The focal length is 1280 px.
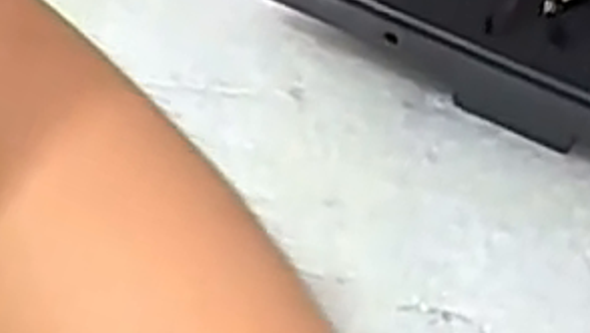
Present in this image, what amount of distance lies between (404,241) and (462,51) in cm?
5.9

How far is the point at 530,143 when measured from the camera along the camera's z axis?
1.205 ft

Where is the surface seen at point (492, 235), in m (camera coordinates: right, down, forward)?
(0.053, 0.019, 0.345)

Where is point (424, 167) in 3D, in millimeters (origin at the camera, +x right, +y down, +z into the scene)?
(37, 0, 362)

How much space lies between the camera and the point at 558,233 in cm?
34.6

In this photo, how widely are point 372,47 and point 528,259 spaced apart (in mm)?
81

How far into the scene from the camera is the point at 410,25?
0.36 m

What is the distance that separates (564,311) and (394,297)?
0.144 feet

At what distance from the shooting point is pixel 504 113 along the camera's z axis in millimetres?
368

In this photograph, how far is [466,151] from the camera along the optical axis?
14.40 inches

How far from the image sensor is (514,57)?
1.156 ft

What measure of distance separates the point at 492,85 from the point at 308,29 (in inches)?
2.47

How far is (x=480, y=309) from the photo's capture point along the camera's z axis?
327 millimetres

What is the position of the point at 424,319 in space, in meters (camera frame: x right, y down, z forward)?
(0.033, 0.039, 0.327)

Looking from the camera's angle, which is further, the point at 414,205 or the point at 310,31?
the point at 310,31

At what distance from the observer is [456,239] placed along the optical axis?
0.34m

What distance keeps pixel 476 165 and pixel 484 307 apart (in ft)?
0.17

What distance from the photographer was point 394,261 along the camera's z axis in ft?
1.10

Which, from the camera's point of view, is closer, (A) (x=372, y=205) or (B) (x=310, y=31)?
(A) (x=372, y=205)

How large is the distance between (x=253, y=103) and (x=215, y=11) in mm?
40
